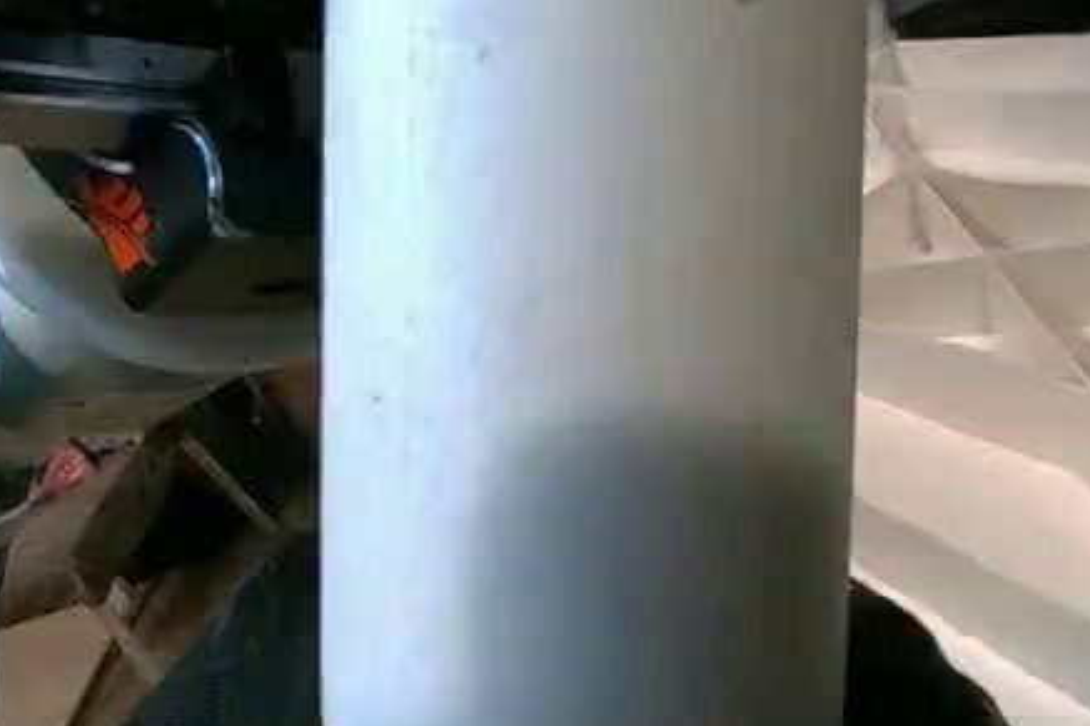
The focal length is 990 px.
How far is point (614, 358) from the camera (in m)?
0.06
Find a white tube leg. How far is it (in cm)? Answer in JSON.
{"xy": [594, 78], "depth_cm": 6.1}
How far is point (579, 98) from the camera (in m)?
0.06
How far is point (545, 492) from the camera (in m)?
0.06
